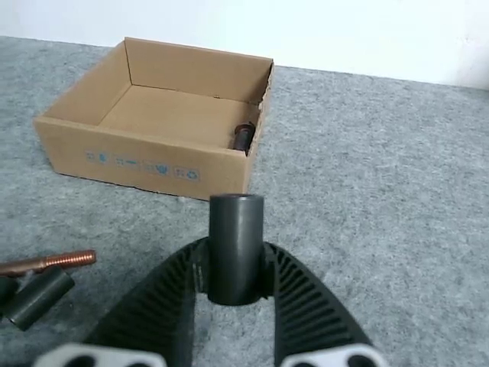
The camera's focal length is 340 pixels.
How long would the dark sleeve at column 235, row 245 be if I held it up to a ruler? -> 37 mm
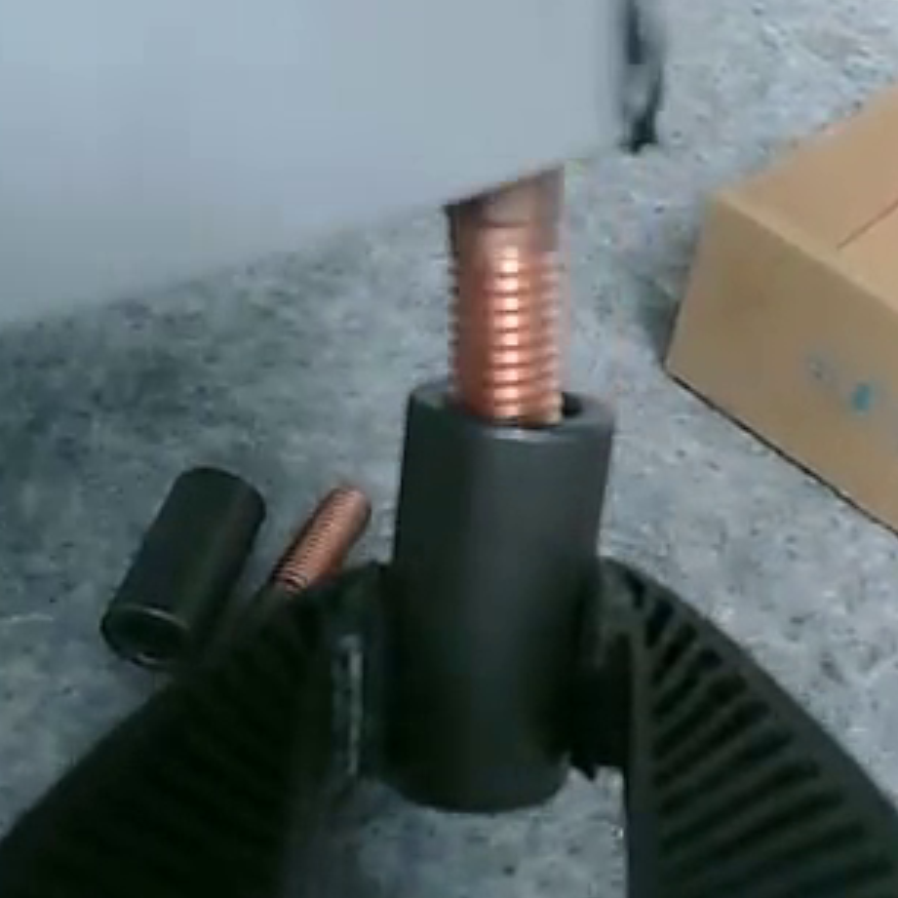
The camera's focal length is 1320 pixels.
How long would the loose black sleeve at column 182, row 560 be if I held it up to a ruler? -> 37 mm
